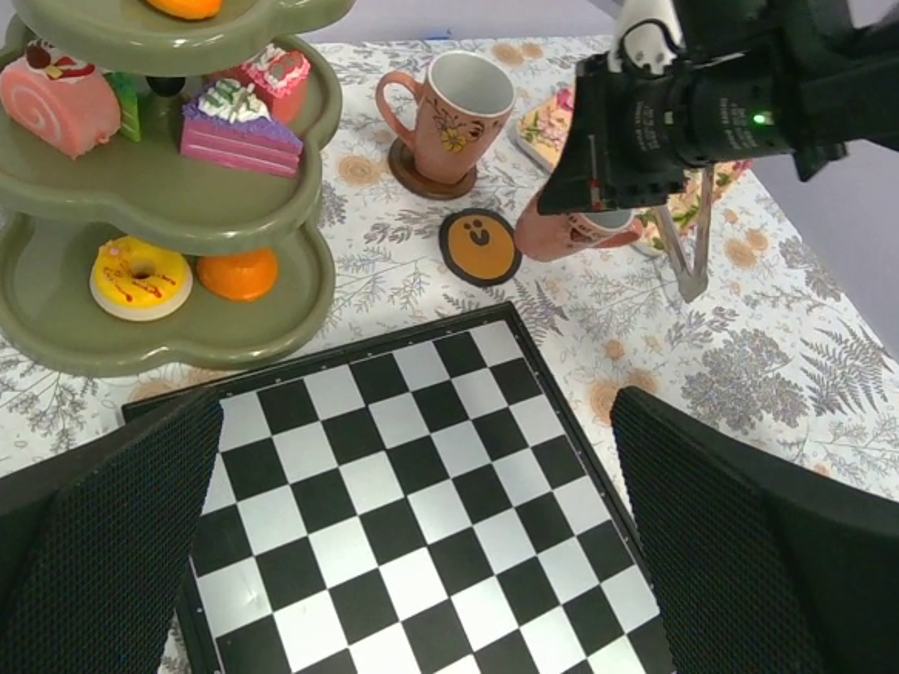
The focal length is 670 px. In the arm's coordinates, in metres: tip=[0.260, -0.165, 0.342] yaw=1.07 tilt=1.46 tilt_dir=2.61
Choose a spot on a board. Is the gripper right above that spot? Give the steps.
Board: at (418, 546)
Where the gripper would land: (276, 614)
Offset right in the image ≈ 0.088 m
Offset up in the image ≈ 0.046 m
Image right, in the arm's axes = (cos(yaw), sin(yaw)) = (cos(1.07), sin(1.07)) = (0.480, 0.877)
Image up, in the arm's axes = (-sin(yaw), cos(yaw)) = (-0.877, 0.480)
Move = offset right × image right + offset up × image up = 0.088 × (0.480, 0.877) + 0.046 × (-0.877, 0.480) = (0.002, 0.099) m
Goal = tip + move = (0.260, -0.165) + (0.002, 0.099) = (0.262, -0.066) m
Distance to move = √(0.002² + 0.099²) = 0.099 m
Lined up (within 0.02 m)? 0.099 ≥ 0.02, so no
